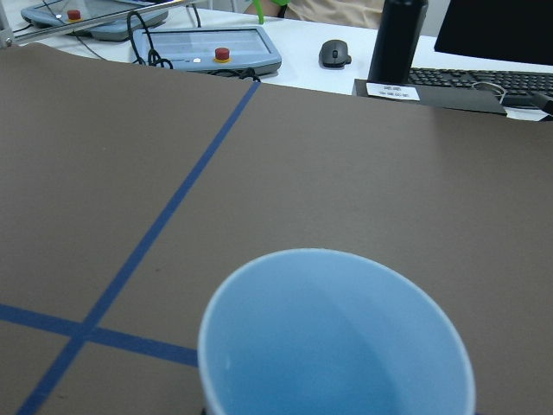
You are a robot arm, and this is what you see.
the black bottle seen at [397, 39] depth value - 659 mm
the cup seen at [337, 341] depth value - 170 mm
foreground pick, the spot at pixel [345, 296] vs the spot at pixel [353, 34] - The spot at pixel [345, 296]
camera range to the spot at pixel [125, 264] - 289 mm
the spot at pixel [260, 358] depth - 165 mm
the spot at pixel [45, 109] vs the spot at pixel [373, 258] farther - The spot at pixel [45, 109]
